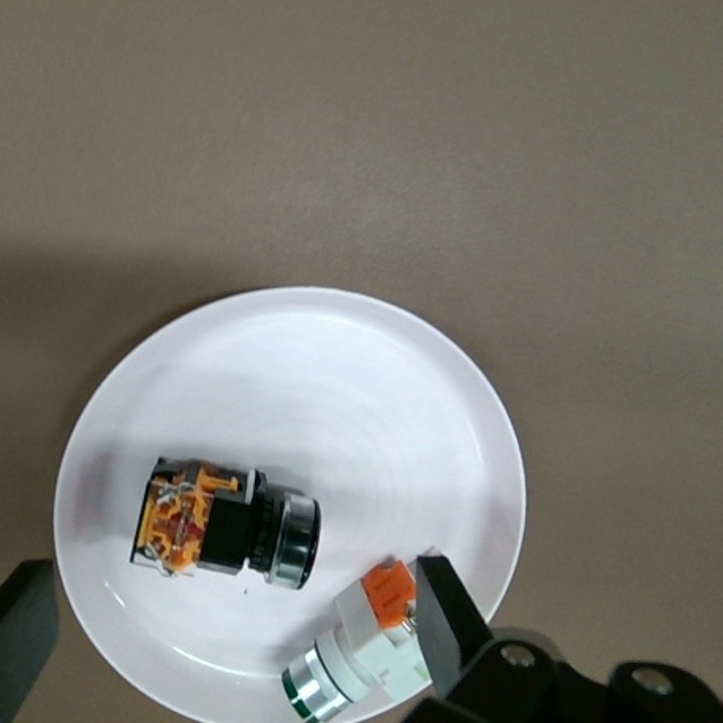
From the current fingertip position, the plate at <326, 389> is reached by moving 0.032 m to the right, 0.033 m up and 0.083 m forward.
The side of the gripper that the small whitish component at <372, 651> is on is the right.
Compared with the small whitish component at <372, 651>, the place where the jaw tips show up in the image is higher.
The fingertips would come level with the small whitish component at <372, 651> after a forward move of 0.058 m.
